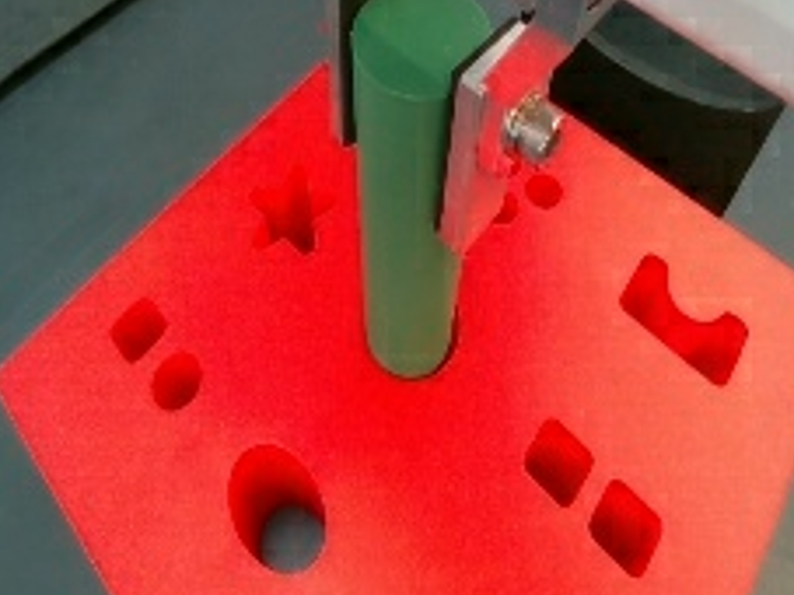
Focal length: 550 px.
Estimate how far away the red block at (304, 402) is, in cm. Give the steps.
True size: about 26.7 cm
Edge pixels: (25, 345), (783, 501)
Size in pixels = sqrt((783 - 25)^2 + (501 - 345)^2) = 774 px
Distance = focal length * true size / size in pixels = 550 * 26.7 / 774 = 19.0 cm
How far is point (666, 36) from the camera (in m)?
0.324
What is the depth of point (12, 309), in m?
0.274
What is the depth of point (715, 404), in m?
0.187
